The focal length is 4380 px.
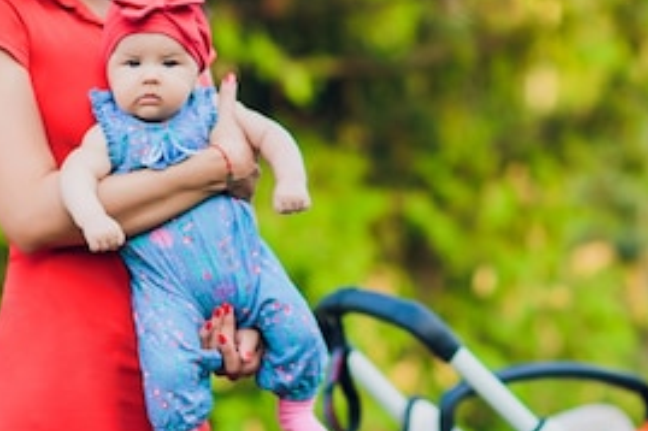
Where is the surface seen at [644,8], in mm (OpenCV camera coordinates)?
(1241, -802, 16967)

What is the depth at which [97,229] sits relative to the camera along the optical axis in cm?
523

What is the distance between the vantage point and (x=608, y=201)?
94.3 ft

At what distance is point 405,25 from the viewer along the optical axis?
16.7m

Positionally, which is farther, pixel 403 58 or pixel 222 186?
pixel 403 58

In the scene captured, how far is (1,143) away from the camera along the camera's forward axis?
5.42 m

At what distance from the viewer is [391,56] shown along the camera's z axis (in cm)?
1673

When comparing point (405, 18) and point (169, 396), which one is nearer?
point (169, 396)

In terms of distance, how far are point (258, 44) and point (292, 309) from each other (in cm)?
959

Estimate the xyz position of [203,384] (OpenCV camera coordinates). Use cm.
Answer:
(-15, 21, 541)

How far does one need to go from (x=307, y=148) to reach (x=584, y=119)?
5.14ft

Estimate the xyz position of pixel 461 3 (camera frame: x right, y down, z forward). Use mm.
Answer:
(529, -817, 16872)

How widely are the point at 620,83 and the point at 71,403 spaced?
471 inches

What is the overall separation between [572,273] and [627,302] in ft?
1.60

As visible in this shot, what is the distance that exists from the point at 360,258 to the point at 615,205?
46.3 feet

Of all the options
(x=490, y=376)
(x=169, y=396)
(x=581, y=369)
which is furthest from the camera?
(x=581, y=369)

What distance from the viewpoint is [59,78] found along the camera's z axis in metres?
5.57

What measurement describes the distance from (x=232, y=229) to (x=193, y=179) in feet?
0.45

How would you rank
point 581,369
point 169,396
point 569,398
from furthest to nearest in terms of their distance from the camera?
point 569,398 → point 581,369 → point 169,396

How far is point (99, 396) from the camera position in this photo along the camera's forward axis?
5.45 metres

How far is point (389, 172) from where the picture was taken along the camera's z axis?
17.2m

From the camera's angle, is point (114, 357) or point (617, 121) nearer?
point (114, 357)

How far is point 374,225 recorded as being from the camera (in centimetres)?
1684
